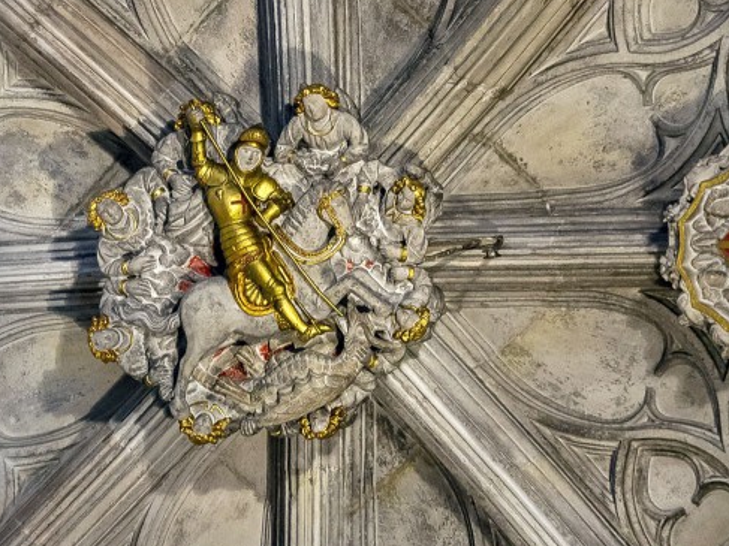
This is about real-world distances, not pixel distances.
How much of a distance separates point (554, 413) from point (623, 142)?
1465mm

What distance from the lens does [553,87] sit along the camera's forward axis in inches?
317

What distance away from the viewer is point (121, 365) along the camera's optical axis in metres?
7.53

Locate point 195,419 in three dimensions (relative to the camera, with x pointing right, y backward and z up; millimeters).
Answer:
(-817, -7324, -709)

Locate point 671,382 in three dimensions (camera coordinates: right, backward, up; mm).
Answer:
(1591, -8003, -568)

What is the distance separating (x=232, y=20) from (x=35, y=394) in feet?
7.69

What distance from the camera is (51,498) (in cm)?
809

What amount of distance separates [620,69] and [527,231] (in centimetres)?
96

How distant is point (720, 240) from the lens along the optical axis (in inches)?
294

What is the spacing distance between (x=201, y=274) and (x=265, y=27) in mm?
1435

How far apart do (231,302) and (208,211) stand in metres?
0.47

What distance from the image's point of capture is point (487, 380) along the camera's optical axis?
26.6 ft

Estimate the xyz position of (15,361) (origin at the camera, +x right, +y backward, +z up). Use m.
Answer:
(-1.96, -8.46, -0.50)

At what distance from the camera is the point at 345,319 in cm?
737

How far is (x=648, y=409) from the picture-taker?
8022mm

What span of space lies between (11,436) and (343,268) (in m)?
2.33

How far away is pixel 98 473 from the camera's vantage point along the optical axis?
8084mm

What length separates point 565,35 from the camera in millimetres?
7965
